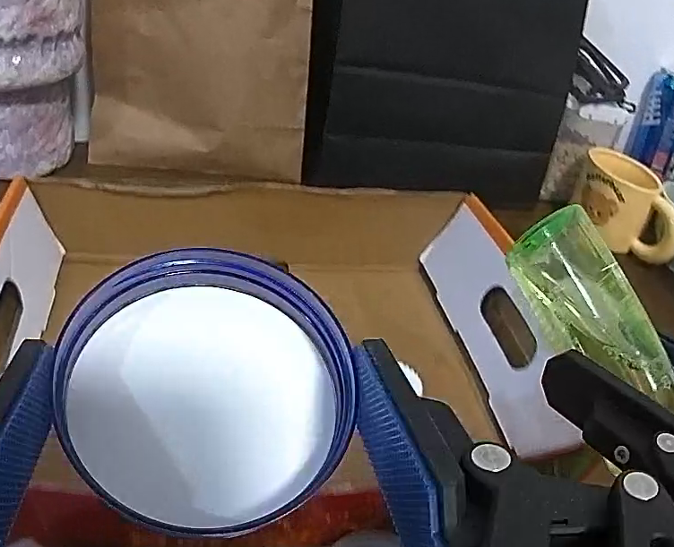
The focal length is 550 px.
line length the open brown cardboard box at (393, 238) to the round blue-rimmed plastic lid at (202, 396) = 12.1 inches.
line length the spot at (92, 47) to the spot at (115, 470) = 18.6 inches.
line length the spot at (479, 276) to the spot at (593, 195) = 9.2 inches.
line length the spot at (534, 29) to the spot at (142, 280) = 18.2 inches.
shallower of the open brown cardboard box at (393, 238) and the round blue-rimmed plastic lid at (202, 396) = The round blue-rimmed plastic lid.
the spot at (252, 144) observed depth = 19.5 inches.
